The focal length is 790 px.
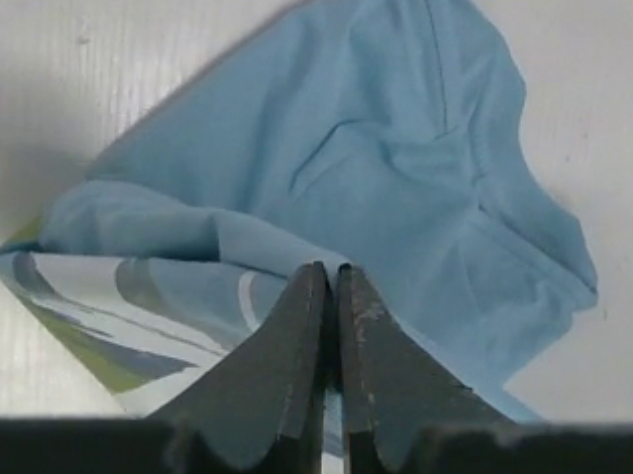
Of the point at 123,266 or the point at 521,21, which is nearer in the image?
the point at 123,266

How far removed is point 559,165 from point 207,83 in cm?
19.9

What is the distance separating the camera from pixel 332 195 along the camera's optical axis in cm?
34.5

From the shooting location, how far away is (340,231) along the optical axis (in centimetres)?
35.1

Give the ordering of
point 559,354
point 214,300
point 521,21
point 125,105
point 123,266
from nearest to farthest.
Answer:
point 214,300 → point 123,266 → point 125,105 → point 521,21 → point 559,354

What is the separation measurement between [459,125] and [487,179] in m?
0.035

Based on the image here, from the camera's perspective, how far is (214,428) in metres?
0.075

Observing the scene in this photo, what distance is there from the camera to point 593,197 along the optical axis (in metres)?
0.431

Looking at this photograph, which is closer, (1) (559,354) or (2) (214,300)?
(2) (214,300)

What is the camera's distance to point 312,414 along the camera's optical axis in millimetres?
86

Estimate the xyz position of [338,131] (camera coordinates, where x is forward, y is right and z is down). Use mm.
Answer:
(335, 10, -45)

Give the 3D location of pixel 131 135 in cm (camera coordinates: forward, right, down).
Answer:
(31.5, -7.3, -4.1)

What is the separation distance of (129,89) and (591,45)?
0.795ft

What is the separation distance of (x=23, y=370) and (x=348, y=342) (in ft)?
0.821

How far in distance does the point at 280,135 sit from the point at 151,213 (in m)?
0.070

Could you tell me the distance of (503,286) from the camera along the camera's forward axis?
395 mm

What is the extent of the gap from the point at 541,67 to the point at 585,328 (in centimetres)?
15.5

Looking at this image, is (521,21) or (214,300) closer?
(214,300)

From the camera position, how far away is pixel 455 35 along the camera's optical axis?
0.343m

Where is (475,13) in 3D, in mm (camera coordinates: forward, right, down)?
(351, 72, -102)

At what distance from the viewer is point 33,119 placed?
29.8cm

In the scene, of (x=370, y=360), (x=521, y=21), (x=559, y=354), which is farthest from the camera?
(x=559, y=354)

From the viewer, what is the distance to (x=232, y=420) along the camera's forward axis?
78mm
